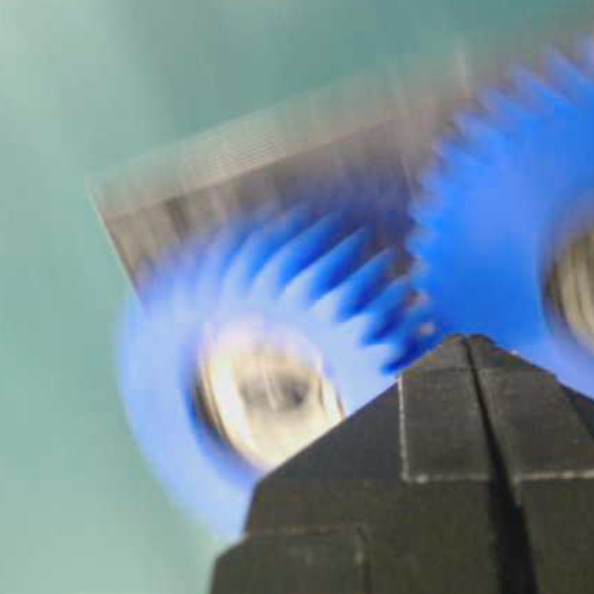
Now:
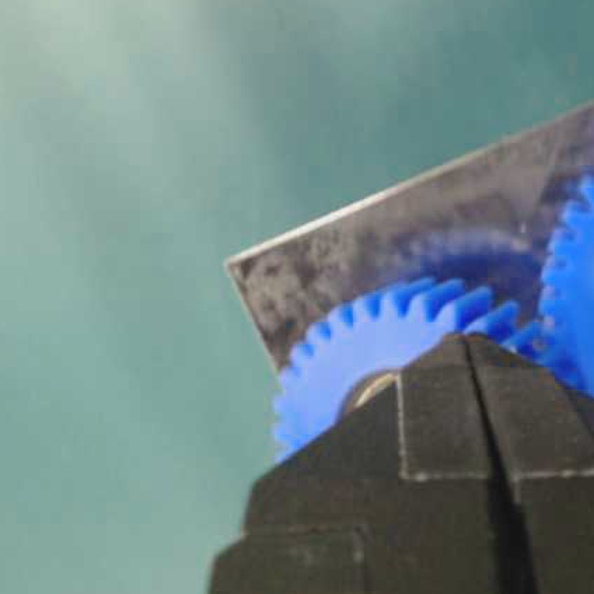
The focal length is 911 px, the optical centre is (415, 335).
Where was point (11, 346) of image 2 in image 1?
out of view
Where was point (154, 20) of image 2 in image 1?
out of view
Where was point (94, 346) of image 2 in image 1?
out of view
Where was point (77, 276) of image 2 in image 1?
out of view
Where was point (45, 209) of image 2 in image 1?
out of view
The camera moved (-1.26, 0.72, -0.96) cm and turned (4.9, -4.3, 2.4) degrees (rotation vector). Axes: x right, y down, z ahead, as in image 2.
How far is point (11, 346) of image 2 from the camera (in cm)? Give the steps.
Same point in image 1: out of view, so can't triangulate
Estimated depth ≈ 27.5 cm
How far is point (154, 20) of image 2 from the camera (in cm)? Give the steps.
Same point in image 1: out of view, so can't triangulate
Estimated depth ≈ 24.0 cm
